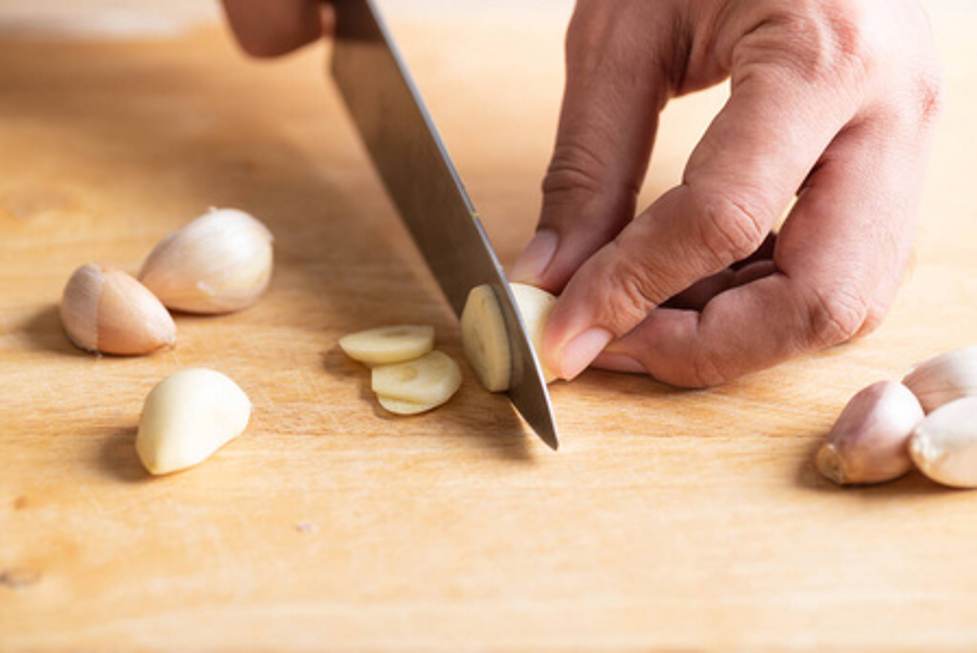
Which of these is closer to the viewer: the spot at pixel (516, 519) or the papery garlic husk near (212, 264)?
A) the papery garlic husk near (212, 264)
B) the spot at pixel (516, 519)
B) the spot at pixel (516, 519)
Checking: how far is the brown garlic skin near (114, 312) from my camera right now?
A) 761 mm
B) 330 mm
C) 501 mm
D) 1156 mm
B) 330 mm
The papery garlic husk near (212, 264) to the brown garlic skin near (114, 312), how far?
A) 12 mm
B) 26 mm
B) 26 mm
